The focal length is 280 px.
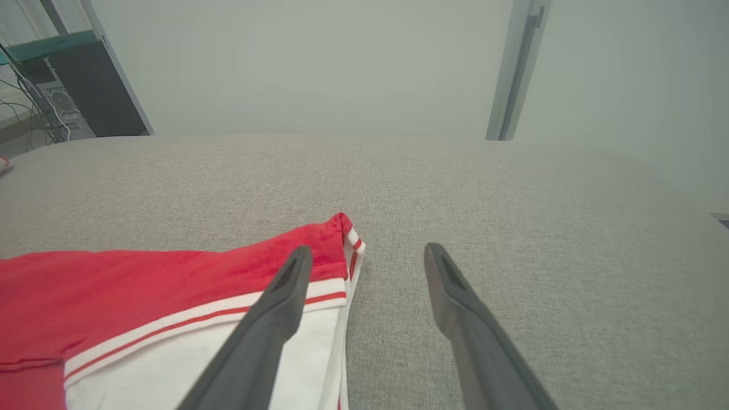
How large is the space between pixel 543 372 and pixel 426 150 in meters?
0.28

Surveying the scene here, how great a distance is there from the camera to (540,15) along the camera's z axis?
1.659 feet

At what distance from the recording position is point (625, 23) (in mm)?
483

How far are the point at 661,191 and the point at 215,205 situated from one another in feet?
1.50

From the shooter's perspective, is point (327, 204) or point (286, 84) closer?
point (327, 204)

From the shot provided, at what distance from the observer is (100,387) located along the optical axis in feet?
0.45

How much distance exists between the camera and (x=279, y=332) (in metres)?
0.08

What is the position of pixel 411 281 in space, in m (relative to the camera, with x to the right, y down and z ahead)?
(0.034, 0.036, 0.196)

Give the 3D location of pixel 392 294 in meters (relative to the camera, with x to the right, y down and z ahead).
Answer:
(0.019, 0.044, 0.189)

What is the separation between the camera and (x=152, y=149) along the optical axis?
41.3 cm

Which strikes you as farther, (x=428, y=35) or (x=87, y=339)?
(x=428, y=35)

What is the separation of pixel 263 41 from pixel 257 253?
65.3cm

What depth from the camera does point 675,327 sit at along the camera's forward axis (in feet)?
0.55

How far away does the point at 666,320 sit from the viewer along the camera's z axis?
0.17 m

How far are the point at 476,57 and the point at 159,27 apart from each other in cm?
73.8

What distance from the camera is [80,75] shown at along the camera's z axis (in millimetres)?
1217

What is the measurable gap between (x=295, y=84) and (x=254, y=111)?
0.491 ft

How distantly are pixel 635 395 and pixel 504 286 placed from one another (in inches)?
3.35

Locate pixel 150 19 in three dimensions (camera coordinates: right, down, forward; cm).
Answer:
(-50.4, -50.1, 64.1)

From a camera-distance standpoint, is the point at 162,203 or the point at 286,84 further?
the point at 286,84

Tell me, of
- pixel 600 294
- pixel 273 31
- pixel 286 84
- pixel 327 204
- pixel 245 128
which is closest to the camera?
pixel 600 294

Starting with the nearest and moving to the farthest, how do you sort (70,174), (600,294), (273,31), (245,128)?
(600,294) < (70,174) < (273,31) < (245,128)

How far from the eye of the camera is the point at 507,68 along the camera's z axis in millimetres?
574
